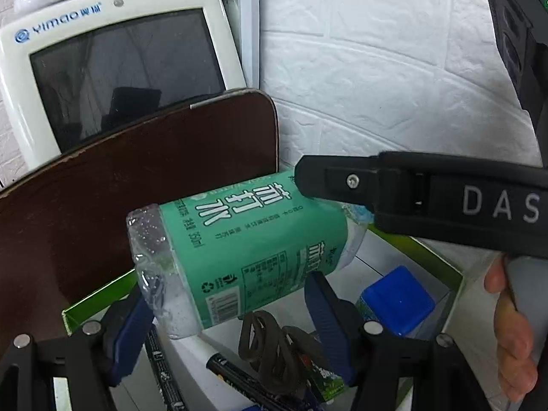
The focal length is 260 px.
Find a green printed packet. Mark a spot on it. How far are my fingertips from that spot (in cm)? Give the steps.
Where the fingertips would meet: at (235, 277), depth ~ 13.1 cm
Green printed packet: at (248, 242), depth ~ 10.0 cm
Forward = object depth - fingertip depth = 10.0 - 13.1 = -3.1 cm
Right of the fingertips ~ 0.5 cm
Down from the fingertips ~ -2.2 cm
Distance = sqrt(forward**2 + right**2 + down**2) = sqrt((-3.1)**2 + 0.5**2 + (-2.2)**2) = 3.8 cm
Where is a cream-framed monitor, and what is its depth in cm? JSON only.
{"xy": [87, 65], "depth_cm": 15.3}
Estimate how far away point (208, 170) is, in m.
0.215
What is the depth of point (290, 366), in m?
0.149
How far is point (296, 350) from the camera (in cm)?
16.0
